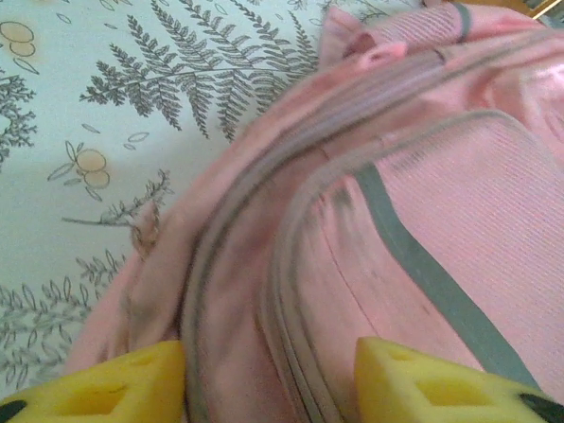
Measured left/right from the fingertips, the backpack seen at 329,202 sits 2 cm to the right.
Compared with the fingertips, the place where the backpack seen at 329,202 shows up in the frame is higher.
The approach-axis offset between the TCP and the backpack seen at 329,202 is 6 cm.
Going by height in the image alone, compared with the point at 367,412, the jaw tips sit higher.
